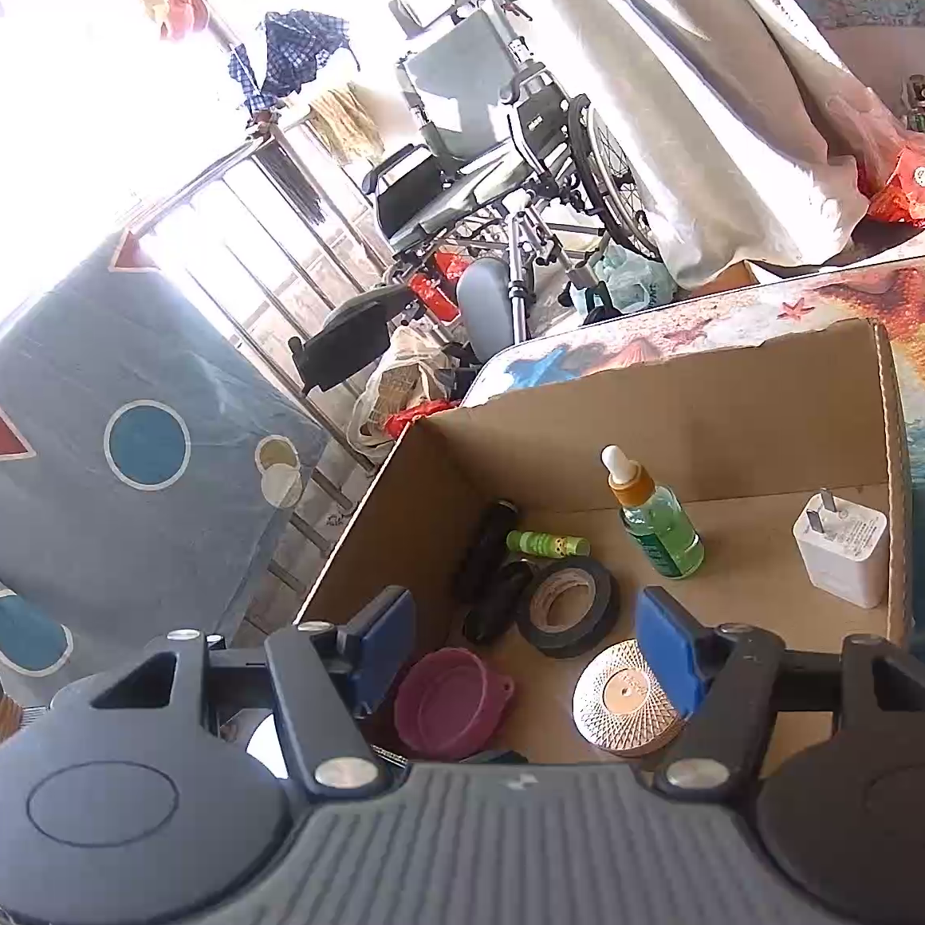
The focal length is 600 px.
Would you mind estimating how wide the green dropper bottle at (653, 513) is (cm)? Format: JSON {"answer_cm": 3}
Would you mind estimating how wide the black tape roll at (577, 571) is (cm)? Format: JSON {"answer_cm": 7}
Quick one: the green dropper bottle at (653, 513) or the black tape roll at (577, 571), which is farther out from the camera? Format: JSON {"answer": "black tape roll"}
